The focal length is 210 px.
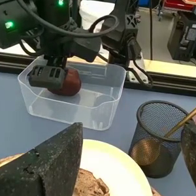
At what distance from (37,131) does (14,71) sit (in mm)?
215

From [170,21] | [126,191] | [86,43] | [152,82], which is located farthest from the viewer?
[170,21]

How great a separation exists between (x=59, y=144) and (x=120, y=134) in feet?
1.119

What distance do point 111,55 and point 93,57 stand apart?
0.496 feet

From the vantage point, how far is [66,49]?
0.374m

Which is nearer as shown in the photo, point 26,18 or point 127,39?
point 26,18

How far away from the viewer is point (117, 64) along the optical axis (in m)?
0.529

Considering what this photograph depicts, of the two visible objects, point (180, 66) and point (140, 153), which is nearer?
point (140, 153)

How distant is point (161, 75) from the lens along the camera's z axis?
1.886ft

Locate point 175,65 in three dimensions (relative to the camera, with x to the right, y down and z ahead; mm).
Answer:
(251, -105, 667)

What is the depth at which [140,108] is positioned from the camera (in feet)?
1.080

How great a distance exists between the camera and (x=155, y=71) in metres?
0.617

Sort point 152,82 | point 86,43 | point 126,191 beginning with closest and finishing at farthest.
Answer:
point 126,191 < point 86,43 < point 152,82

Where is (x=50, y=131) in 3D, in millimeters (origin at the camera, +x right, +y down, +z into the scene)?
(-88, 63, 401)

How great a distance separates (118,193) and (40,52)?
265mm

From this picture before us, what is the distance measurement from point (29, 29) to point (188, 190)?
1.141 feet

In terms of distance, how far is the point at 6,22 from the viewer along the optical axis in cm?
27.9

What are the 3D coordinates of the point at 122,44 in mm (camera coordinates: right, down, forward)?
(57, -124, 481)

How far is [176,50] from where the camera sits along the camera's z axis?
8.805 ft

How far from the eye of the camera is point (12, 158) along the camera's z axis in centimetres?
33.7

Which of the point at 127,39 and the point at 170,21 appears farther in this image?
the point at 170,21

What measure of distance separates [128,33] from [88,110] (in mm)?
204

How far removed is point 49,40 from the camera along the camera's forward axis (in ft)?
1.175
